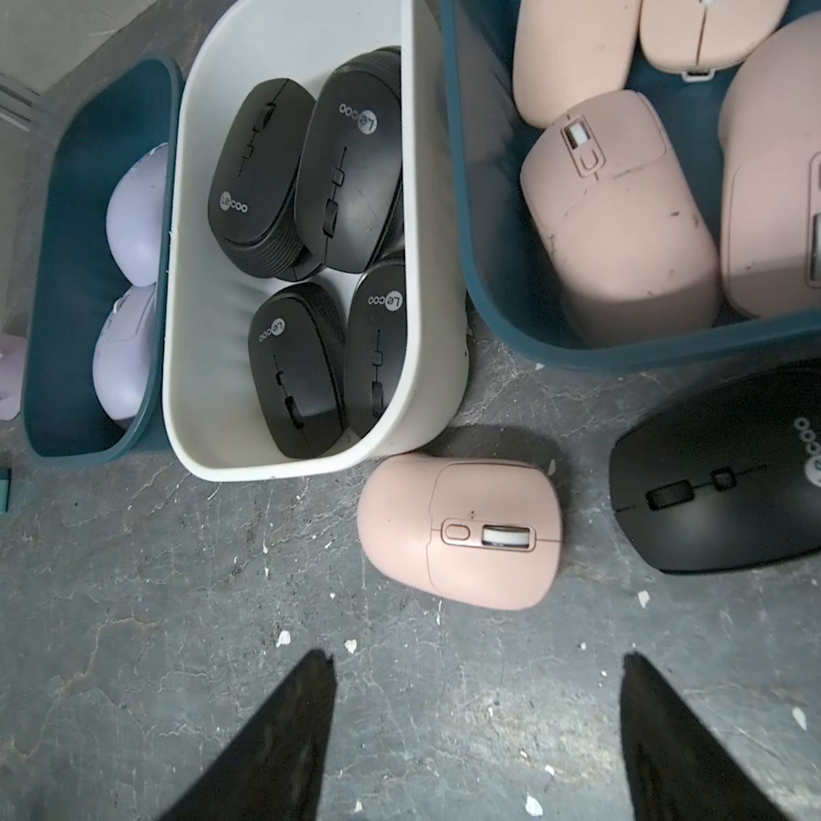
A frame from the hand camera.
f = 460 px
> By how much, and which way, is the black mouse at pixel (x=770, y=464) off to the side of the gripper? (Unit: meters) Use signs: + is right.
0.09
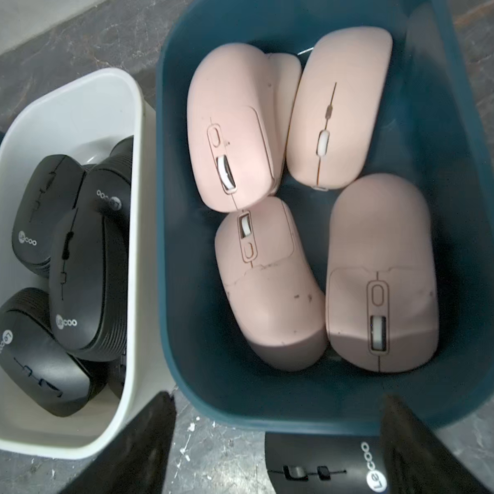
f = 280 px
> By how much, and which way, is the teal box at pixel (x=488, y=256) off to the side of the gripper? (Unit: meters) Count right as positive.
0.08
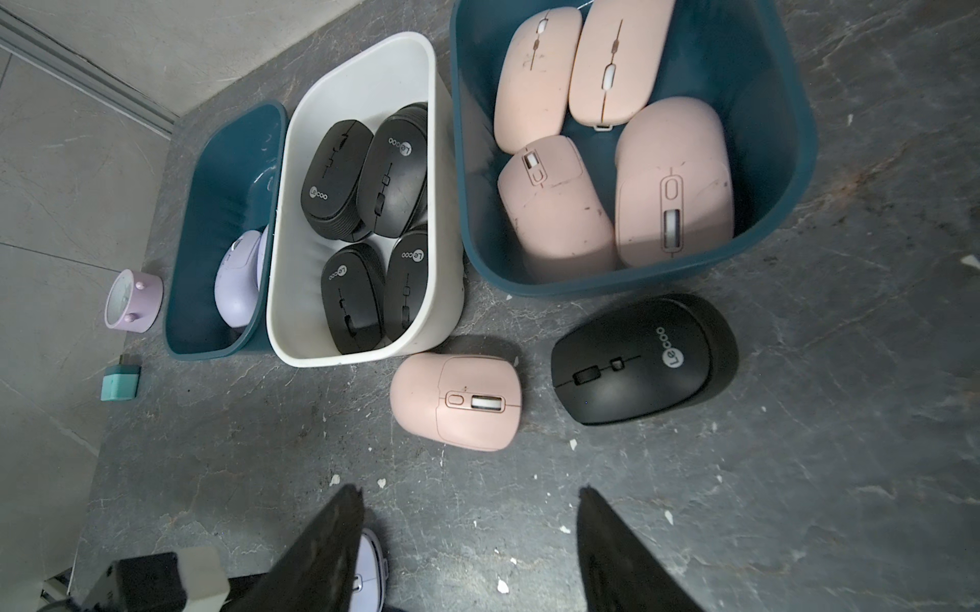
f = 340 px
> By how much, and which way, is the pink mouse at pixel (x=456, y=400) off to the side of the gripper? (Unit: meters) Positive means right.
-0.01
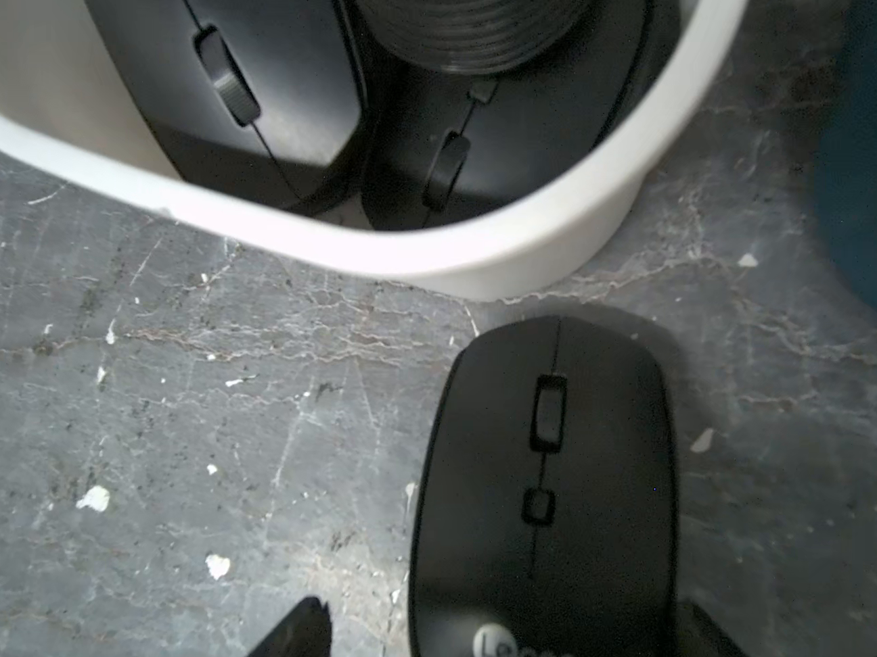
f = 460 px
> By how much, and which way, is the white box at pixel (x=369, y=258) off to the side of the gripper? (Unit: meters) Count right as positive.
-0.02
